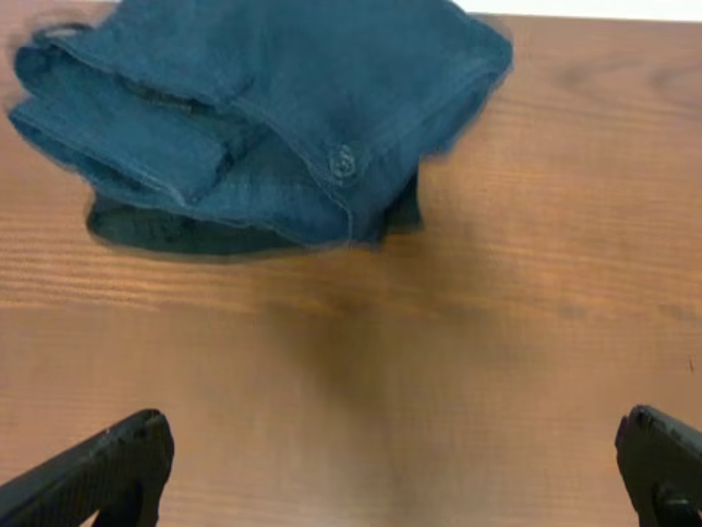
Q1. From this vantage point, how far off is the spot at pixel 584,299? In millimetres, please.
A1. approx. 352 millimetres

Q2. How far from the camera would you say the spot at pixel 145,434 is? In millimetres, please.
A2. approx. 90 millimetres

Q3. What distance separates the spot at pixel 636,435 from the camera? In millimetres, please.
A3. approx. 84 millimetres

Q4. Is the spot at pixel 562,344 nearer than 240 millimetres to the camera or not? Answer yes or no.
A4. no

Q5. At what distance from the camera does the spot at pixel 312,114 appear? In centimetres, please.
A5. approx. 29.8 centimetres

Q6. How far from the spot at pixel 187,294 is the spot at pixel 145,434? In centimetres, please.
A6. approx. 29.5 centimetres

